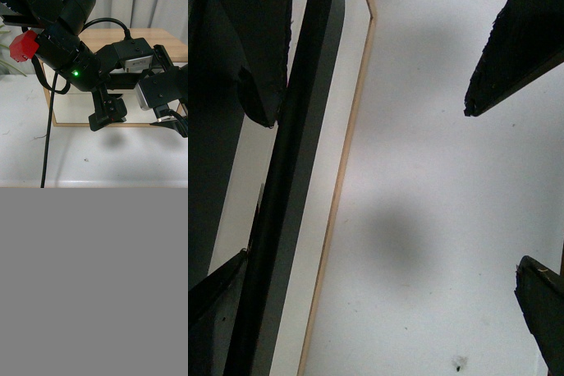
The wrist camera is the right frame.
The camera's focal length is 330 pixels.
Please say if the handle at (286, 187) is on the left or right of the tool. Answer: left
